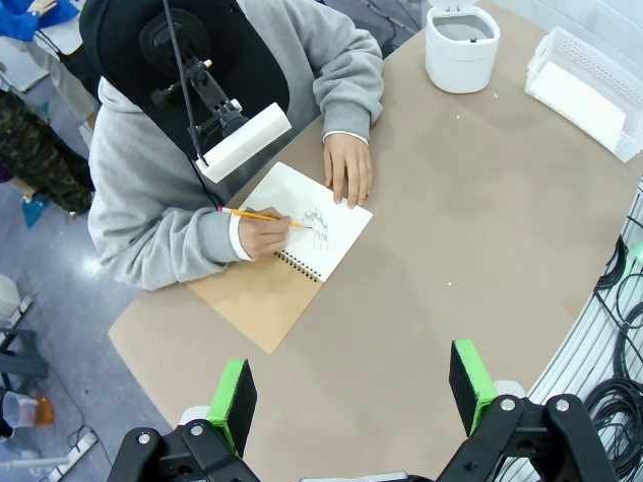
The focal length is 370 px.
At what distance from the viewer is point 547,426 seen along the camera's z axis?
80mm

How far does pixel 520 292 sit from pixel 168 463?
1.857 feet

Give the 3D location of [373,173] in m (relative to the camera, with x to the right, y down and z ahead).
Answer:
(0.091, -0.119, 0.632)

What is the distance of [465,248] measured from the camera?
0.560 metres

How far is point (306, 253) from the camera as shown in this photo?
59.8cm

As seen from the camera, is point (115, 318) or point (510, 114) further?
point (115, 318)

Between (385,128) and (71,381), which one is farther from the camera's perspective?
(71,381)

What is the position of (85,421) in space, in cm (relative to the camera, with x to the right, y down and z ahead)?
(-116.5, 88.9, 139.2)

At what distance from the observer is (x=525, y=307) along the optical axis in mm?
510

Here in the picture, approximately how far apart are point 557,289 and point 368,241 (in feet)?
1.076

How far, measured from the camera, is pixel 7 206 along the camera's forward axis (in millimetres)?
2025

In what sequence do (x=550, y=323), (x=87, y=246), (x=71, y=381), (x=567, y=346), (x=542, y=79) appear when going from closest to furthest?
(x=550, y=323), (x=567, y=346), (x=542, y=79), (x=71, y=381), (x=87, y=246)

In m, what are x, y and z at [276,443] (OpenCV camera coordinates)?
(-0.068, 0.311, 0.501)

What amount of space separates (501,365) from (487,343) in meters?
0.042

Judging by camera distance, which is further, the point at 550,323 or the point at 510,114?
the point at 510,114

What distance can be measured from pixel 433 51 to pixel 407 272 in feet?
1.369

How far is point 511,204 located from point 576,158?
19.3 cm

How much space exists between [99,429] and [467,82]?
196.2 centimetres

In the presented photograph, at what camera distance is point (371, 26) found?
4.739 feet

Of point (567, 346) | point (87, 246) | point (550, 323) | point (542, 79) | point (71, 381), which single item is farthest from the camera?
point (87, 246)

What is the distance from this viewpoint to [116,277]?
1.970 ft

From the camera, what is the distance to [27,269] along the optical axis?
178.1 centimetres

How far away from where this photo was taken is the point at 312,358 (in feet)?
1.773
